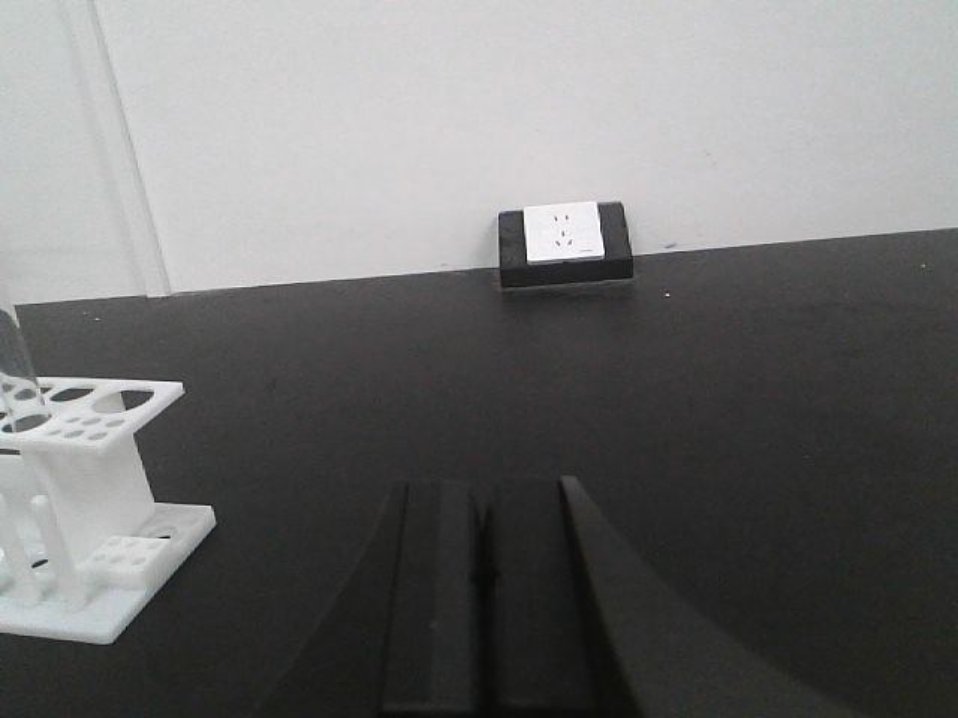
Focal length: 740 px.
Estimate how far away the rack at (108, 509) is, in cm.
40.1
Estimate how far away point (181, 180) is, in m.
0.885
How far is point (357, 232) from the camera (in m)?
0.902
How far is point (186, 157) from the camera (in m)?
0.874
